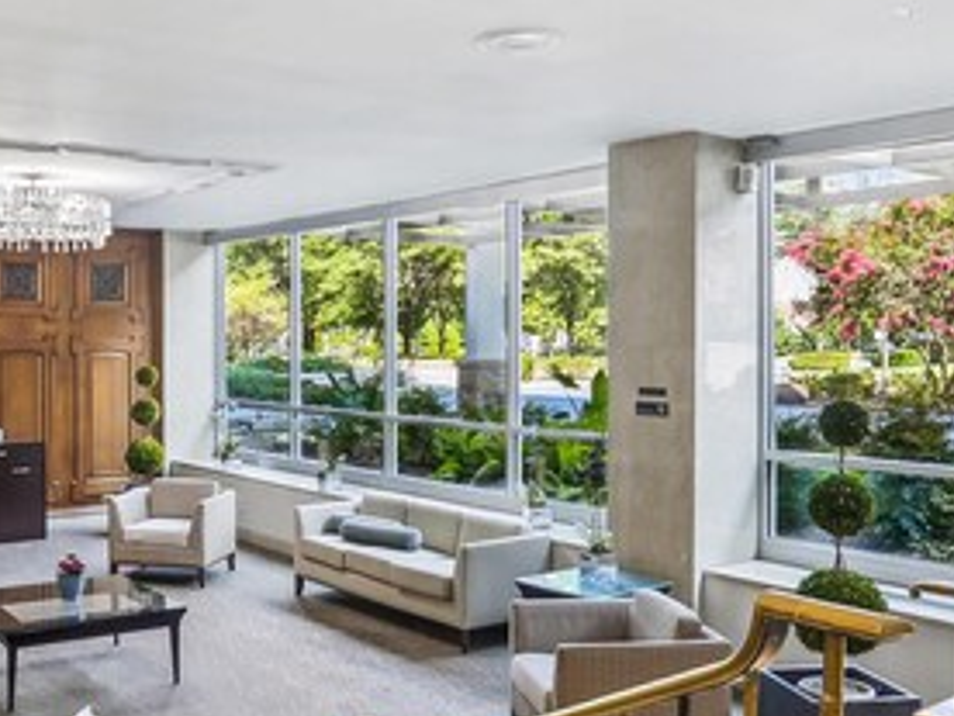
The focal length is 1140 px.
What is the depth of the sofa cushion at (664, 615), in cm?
467.6
